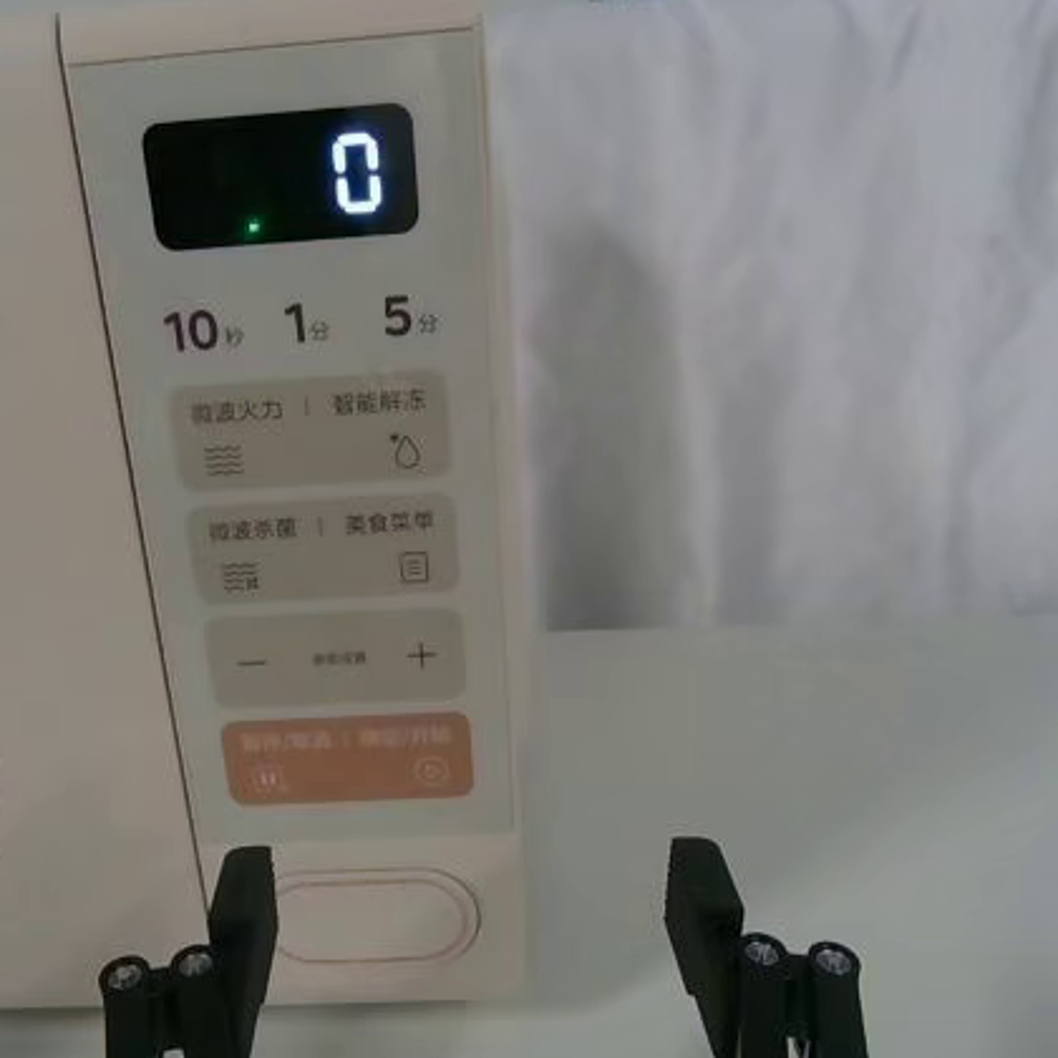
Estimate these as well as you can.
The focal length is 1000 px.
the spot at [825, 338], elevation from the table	4.9 inches
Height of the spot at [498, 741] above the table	3.6 inches
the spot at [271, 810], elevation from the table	3.0 inches
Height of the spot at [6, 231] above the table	8.3 inches
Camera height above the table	8.6 inches
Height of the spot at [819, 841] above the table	0.0 inches
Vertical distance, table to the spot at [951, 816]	0.0 inches
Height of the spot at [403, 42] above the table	9.5 inches
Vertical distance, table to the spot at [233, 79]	9.3 inches
